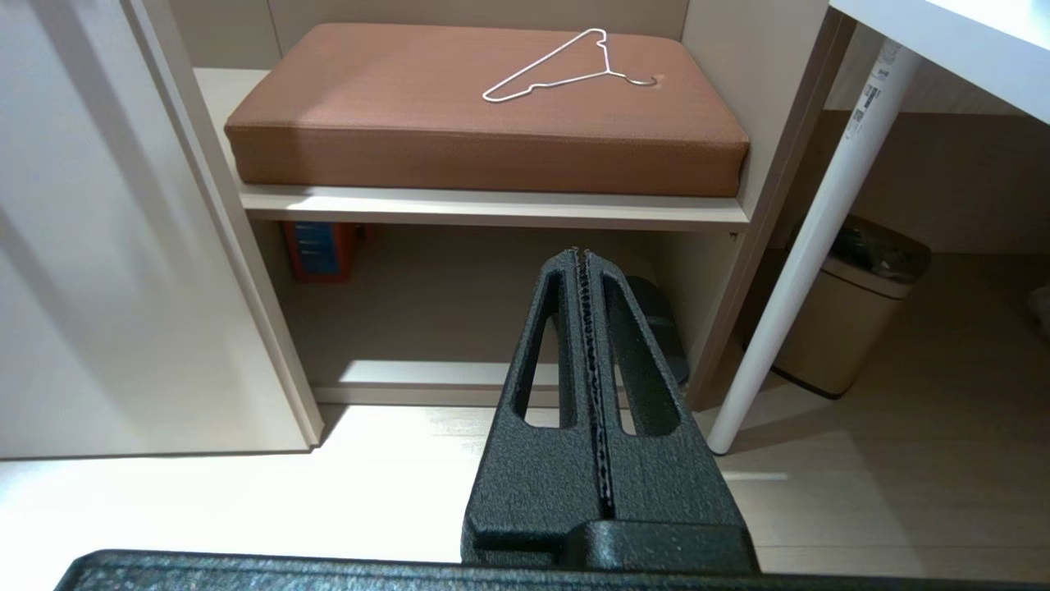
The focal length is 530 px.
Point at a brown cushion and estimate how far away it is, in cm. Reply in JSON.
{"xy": [366, 113], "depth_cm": 70.5}
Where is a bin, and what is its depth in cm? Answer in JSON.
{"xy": [876, 261], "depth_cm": 87.8}
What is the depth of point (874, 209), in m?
1.34
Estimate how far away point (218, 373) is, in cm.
76.7
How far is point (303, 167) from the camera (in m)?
0.72
